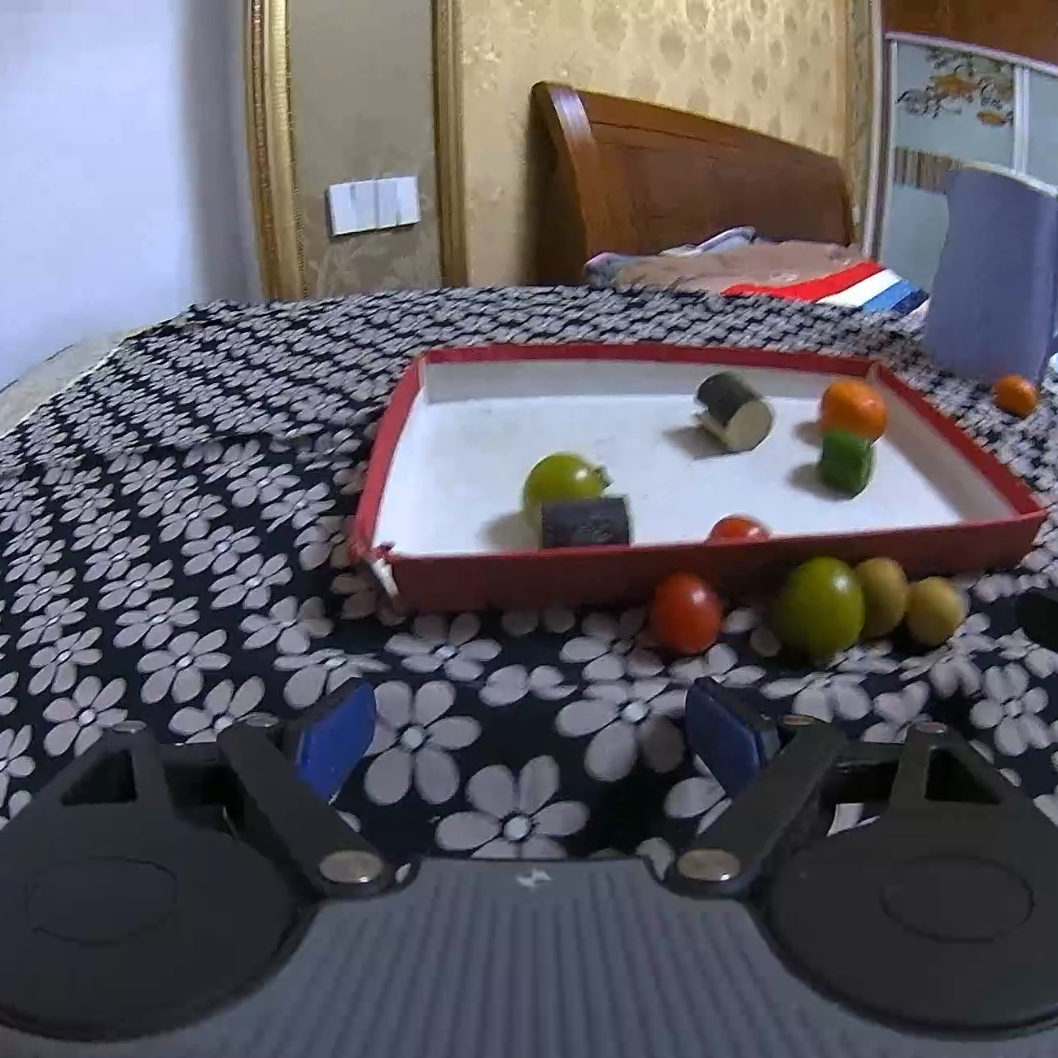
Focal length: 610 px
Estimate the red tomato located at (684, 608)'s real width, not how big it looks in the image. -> I'd estimate 1 in.
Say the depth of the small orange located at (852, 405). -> 12 in from the camera.
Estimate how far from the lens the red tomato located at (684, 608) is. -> Around 8 in.
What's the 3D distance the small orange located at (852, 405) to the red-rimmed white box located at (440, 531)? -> Around 10 in.
